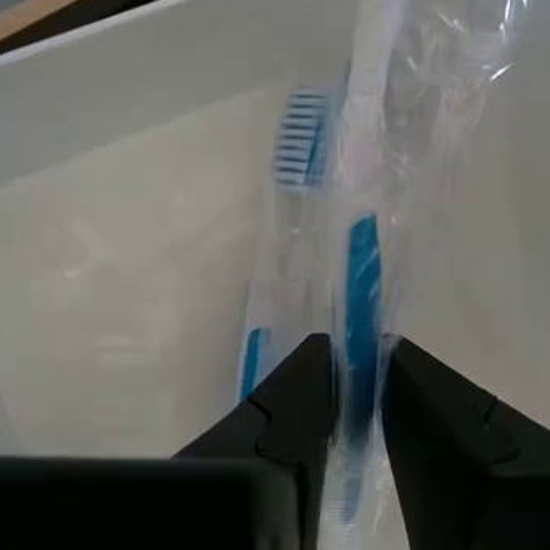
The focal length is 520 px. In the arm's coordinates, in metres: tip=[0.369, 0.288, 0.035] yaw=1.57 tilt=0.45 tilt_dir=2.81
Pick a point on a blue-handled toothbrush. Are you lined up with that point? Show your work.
Blue-handled toothbrush: at (359, 285)
Going straight down, the gripper lands at: (351, 356)
Offset right in the picture ~ -0.003 m
Offset up in the picture ~ 0.014 m
Picture right, in the arm's axes = (cos(yaw), sin(yaw)) = (cos(1.57), sin(1.57)) = (0.001, 1.000)
Picture up, in the arm's axes = (-sin(yaw), cos(yaw)) = (-1.000, 0.001)
Move = offset right * picture right + offset up * picture up = -0.003 * (0.001, 1.000) + 0.014 * (-1.000, 0.001) = (-0.014, -0.003) m
Goal = tip + move = (0.369, 0.288) + (-0.014, -0.003) = (0.355, 0.285) m
Distance to move = sqrt((-0.014)**2 + (-0.003)**2) = 0.014 m
Lined up (within 0.02 m)? 0.014 < 0.02, so yes
